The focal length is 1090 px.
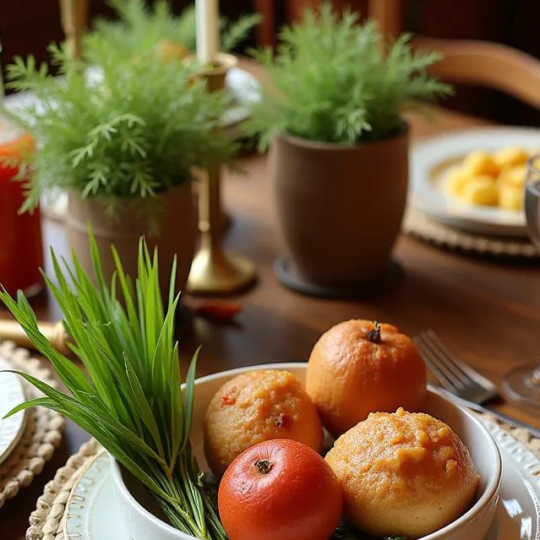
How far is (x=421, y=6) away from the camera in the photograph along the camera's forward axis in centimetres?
280

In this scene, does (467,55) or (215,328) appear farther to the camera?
(467,55)

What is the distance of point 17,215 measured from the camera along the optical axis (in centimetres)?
114

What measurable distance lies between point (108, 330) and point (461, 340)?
42 cm

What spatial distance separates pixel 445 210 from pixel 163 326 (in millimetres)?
586

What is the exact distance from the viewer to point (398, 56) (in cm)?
113

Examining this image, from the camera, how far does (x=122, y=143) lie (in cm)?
99

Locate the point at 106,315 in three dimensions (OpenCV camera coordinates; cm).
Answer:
(-12, 3, 82)

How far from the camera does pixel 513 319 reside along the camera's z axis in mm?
1135

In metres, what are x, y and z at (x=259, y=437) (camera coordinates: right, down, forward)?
(-0.01, 0.12, 0.77)

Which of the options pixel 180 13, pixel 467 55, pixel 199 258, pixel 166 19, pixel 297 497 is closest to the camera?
pixel 297 497

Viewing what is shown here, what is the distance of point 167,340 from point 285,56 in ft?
1.42

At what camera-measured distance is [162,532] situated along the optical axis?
682 mm

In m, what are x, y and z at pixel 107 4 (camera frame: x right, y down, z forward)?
(-0.42, -0.69, 2.87)

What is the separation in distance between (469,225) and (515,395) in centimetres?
33

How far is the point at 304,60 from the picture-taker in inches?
44.3

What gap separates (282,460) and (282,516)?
4 centimetres

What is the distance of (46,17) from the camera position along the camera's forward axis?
8.97 feet

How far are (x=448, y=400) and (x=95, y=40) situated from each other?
1.74 ft

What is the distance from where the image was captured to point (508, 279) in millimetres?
1218

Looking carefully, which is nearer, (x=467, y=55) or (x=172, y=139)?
(x=172, y=139)

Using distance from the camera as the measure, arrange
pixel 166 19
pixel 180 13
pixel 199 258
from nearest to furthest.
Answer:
pixel 199 258 < pixel 166 19 < pixel 180 13

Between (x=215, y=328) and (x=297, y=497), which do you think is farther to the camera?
(x=215, y=328)
